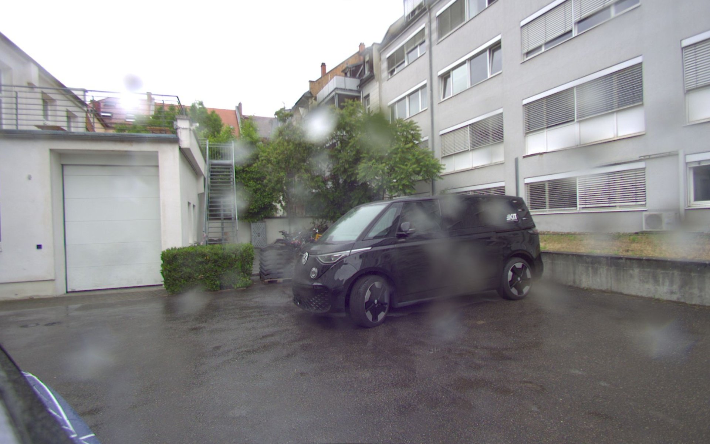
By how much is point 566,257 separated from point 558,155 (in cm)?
741

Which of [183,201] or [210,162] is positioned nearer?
[183,201]

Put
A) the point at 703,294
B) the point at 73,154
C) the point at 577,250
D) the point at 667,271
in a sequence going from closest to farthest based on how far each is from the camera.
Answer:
1. the point at 703,294
2. the point at 667,271
3. the point at 577,250
4. the point at 73,154

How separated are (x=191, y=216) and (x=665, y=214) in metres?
14.5

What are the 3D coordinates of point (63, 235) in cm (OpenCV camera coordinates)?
(-760, 38, 981)

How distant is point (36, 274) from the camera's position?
29.7 feet

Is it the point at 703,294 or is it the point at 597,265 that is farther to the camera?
the point at 597,265

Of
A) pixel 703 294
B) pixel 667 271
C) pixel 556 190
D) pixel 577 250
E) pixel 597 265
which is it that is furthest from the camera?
pixel 556 190

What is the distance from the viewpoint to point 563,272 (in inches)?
298

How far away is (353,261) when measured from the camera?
5168 mm

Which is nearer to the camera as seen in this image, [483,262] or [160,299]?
[483,262]

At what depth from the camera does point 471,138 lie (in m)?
17.6

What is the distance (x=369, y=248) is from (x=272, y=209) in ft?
57.3

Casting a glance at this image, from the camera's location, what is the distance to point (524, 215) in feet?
21.9

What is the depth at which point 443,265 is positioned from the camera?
5.76m

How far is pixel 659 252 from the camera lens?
6464 millimetres

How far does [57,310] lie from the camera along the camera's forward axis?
928 centimetres

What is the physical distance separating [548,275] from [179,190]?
9262mm

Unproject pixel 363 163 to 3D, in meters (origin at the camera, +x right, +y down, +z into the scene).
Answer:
(0.67, -2.60, 17.24)

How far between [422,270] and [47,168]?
9.58m

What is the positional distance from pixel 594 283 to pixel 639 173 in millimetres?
6372

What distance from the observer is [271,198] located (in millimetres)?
21596

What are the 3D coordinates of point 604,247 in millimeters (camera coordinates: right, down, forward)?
(5369, 553, 7761)
